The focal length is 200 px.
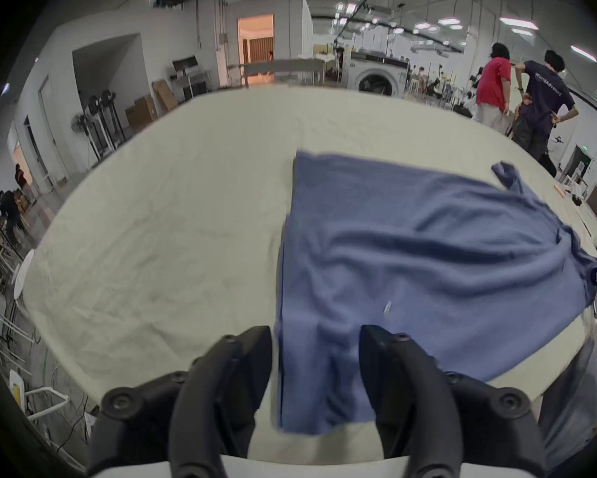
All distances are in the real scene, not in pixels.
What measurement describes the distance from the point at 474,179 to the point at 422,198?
17.3 cm

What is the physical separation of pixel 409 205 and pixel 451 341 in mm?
162

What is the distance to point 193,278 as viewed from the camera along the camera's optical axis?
0.165m

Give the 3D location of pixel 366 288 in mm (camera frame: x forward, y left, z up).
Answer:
(164, -59, -43)

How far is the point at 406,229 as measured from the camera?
0.622ft

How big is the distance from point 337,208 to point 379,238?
58 mm

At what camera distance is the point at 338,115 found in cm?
44.1

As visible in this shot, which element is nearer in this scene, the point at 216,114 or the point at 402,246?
the point at 402,246

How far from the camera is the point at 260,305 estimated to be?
0.152 m

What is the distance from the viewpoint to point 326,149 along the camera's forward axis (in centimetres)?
30.7

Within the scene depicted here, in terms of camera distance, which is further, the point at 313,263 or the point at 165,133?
the point at 165,133

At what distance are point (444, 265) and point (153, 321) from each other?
0.283 meters

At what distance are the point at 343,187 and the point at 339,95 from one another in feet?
2.152

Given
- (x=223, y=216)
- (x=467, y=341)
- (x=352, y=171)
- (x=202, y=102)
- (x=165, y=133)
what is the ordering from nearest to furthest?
(x=467, y=341), (x=223, y=216), (x=352, y=171), (x=165, y=133), (x=202, y=102)

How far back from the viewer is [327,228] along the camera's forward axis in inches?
7.67

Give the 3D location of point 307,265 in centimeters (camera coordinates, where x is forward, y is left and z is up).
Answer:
(17.3, -0.8, -2.3)

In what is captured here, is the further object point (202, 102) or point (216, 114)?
point (202, 102)

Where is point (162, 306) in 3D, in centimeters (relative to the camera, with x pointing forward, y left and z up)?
(14.8, 12.2, -5.9)

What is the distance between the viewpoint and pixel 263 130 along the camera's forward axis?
1.215 ft

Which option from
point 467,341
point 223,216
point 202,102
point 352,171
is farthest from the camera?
point 202,102

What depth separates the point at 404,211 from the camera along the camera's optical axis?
211 mm

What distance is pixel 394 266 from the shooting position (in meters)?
0.172

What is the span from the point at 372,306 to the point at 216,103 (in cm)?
81.6
